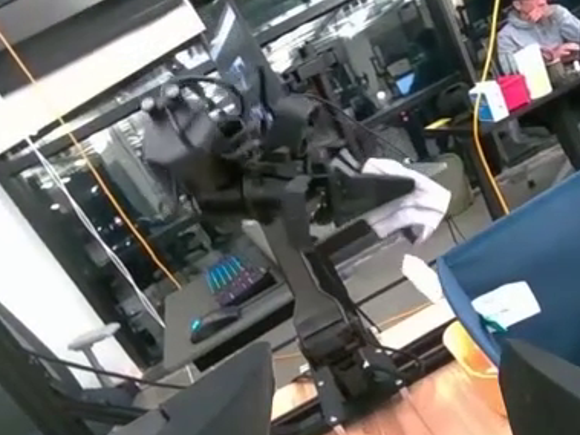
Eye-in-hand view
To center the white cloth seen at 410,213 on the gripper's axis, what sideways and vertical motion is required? Right 1.9 in and down 2.3 in.
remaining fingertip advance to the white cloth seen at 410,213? 14.7 in.
